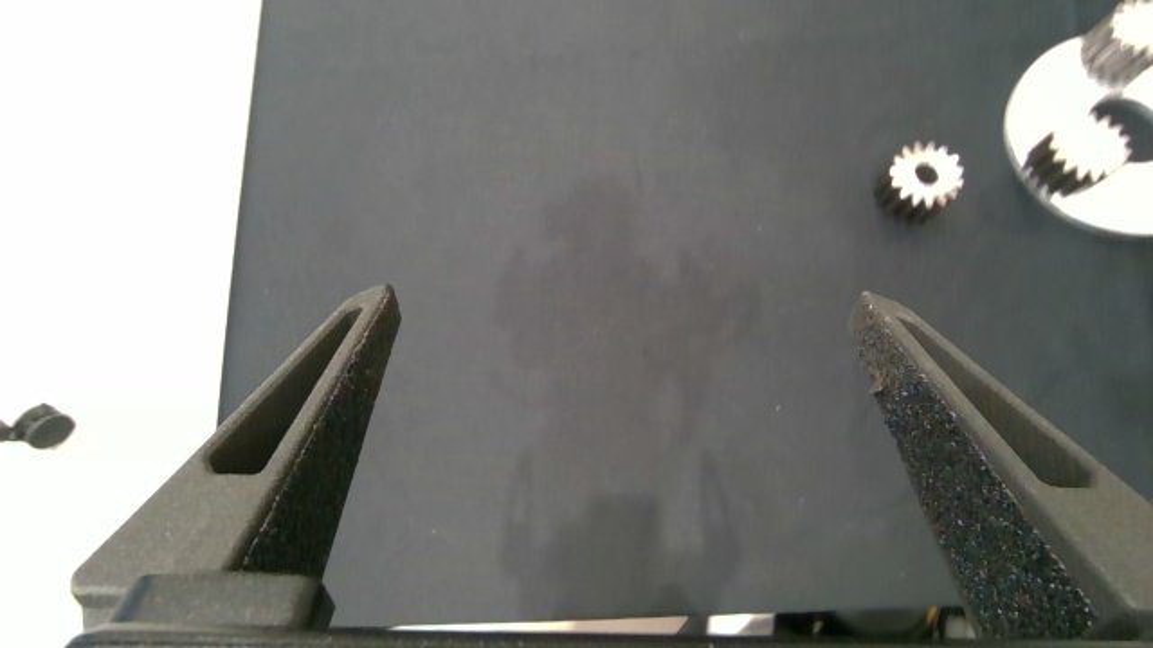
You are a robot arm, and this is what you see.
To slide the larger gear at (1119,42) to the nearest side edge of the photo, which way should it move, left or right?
Right.
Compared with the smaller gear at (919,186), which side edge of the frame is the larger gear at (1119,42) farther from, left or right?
Left.
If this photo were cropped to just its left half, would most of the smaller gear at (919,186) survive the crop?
No.
